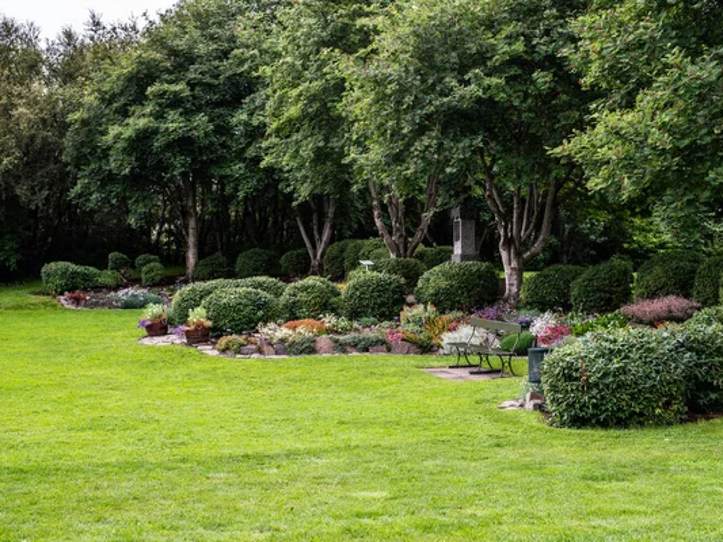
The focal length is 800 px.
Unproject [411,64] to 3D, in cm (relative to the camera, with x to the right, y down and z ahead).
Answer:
(102, -419, 1625)

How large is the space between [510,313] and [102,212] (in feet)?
72.9

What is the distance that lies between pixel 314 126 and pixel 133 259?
19305 millimetres

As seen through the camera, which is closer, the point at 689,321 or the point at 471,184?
the point at 689,321

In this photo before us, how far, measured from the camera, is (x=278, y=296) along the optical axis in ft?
59.8

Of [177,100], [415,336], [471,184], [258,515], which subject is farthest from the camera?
[177,100]

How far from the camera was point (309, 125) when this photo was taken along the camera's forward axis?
22.5 meters

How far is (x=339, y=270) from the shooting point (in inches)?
1138

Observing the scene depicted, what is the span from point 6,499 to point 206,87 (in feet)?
80.8

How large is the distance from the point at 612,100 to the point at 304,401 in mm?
5867

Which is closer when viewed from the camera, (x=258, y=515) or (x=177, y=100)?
(x=258, y=515)

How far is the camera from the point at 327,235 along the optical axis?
96.9 ft

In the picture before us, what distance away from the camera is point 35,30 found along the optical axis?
3548 centimetres

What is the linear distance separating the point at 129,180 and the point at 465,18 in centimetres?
1720

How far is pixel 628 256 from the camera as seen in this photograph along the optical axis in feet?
103

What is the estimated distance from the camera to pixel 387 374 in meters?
11.9

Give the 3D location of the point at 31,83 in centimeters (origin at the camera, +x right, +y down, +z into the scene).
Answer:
(-1275, -727, 3129)

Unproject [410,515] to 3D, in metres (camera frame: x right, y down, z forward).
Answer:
(0.32, 1.58, 5.18)

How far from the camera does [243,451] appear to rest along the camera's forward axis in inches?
282

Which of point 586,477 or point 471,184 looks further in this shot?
point 471,184

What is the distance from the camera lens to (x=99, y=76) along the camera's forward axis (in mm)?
29440

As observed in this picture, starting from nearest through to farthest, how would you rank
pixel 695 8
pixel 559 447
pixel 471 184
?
pixel 559 447 → pixel 695 8 → pixel 471 184

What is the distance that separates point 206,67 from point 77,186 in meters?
6.57
